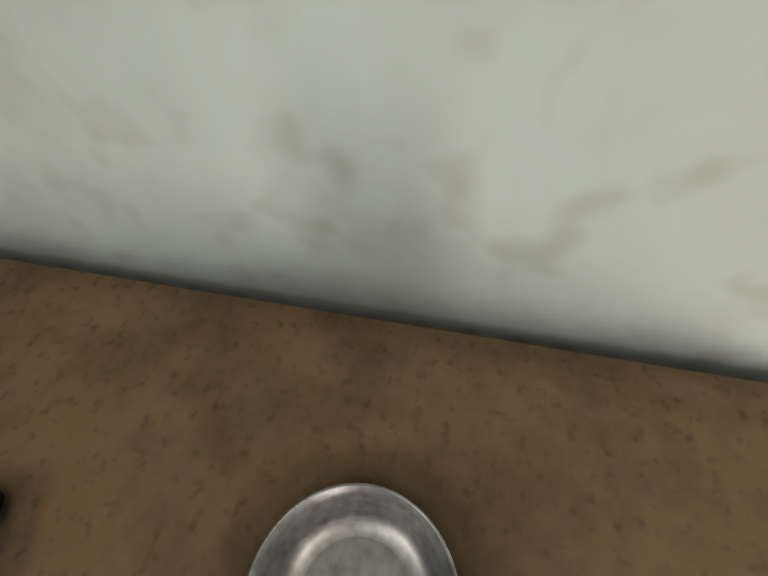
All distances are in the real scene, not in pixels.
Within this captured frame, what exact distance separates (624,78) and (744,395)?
24.1 centimetres

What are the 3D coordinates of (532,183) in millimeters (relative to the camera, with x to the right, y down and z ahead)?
(80, -56, 228)

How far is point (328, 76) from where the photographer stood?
206 millimetres

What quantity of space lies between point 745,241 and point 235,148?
28.9 cm

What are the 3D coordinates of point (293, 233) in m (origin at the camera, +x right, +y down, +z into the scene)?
(-0.063, -0.038, 0.297)

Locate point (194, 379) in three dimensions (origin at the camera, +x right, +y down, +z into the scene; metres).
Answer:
(-0.135, 0.065, 0.303)

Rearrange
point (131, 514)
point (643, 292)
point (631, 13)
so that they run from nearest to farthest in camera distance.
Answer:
point (631, 13)
point (131, 514)
point (643, 292)

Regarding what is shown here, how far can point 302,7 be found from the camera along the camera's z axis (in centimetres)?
18.5

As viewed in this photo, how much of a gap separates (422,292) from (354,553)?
17.1 cm

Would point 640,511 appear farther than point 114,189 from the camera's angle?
No

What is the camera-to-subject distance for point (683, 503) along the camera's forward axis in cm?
24.6

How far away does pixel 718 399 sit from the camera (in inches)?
11.28

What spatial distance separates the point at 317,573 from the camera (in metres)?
0.222

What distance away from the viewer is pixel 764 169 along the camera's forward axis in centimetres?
19.7

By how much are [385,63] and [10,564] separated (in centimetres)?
33.0

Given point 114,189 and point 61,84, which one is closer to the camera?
point 61,84

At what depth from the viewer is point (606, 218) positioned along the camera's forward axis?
23.5 centimetres

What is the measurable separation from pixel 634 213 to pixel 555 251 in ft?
0.154

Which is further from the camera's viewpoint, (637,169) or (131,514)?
(131,514)

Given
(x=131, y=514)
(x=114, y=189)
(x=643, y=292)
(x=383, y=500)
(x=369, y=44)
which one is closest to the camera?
(x=369, y=44)

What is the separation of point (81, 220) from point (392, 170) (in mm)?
264

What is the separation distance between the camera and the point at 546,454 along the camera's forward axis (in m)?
0.265

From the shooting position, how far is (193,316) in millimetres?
338
